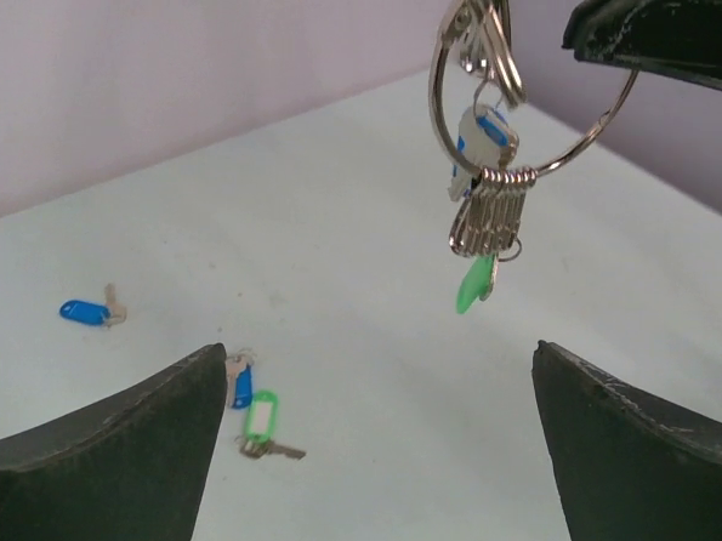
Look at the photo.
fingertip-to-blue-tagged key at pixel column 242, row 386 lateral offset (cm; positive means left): 12.5
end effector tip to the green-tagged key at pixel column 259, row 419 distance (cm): 32.2
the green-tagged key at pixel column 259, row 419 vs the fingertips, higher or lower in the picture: lower
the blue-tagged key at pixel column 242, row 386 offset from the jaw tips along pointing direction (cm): 15.1
